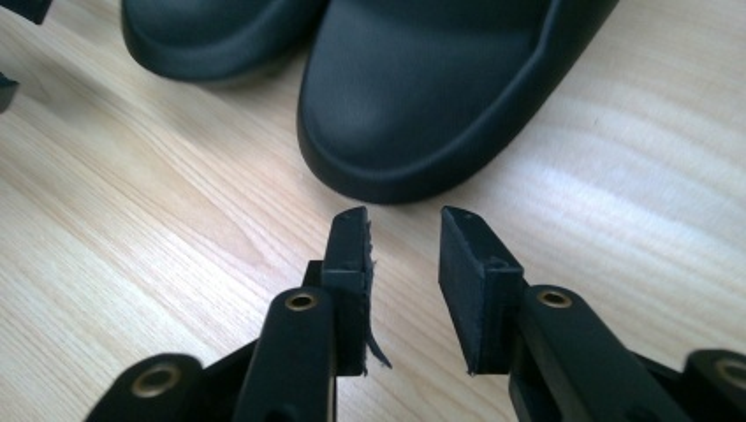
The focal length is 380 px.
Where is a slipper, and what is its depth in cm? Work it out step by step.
Pixel: (196, 39)
Opposite edges: (125, 41), (298, 41)
Size in the image = 298 - 125 = 173 px
Physical size ≈ 6.8 cm
Distance = focal length · physical size / size in the image = 380 · 6.8 / 173 = 14.9 cm
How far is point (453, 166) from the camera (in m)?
0.13
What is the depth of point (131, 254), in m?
0.16
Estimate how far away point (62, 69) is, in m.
0.19
